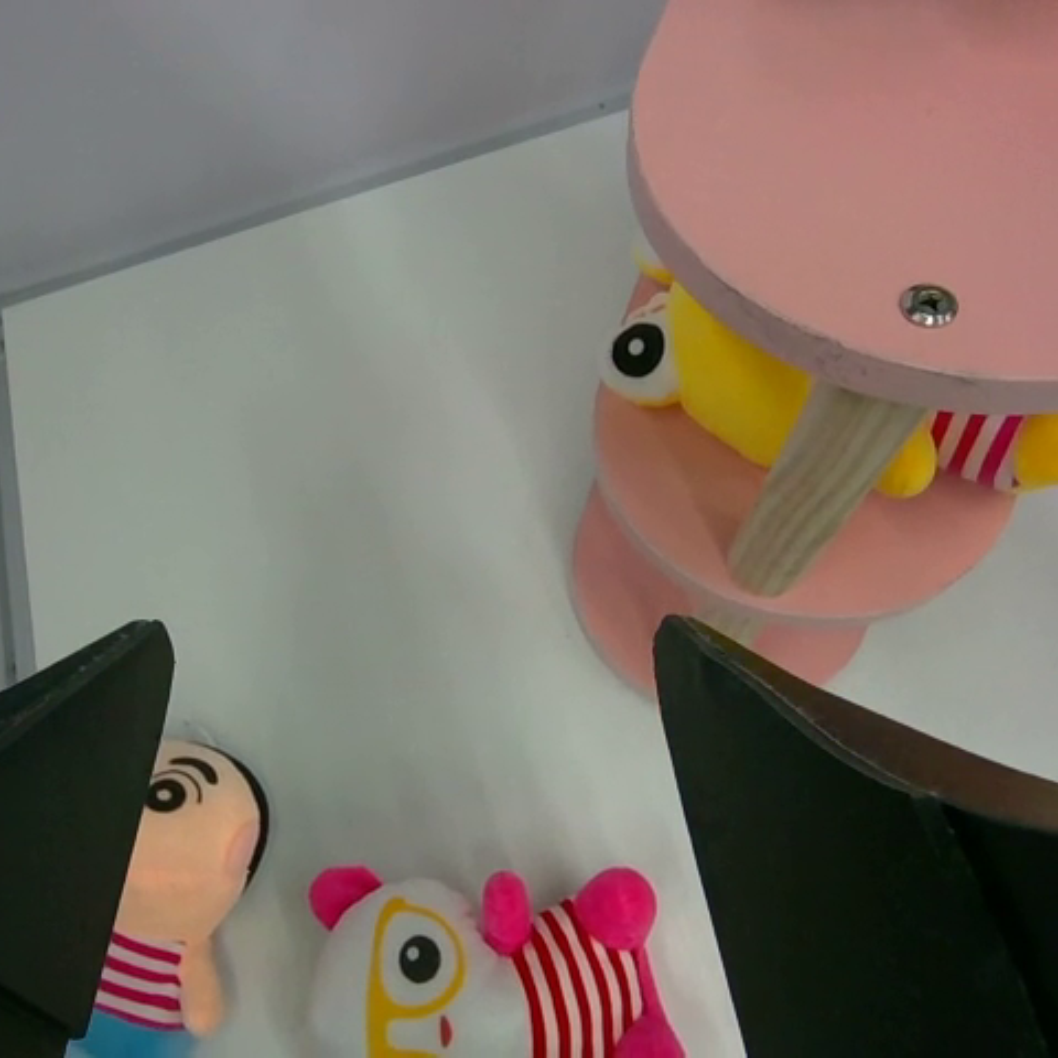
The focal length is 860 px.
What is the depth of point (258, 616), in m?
0.585
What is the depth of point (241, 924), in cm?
50.4
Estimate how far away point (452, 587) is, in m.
0.576
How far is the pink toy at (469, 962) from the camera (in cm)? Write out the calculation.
Physical size ≈ 16.3 cm
Edge pixels: (320, 962), (646, 962)
Size in pixels = 646 − 320 = 326 px
Depth = focal length × physical size ÷ size in pixels = 860 × 16.3 ÷ 326 = 43.0 cm
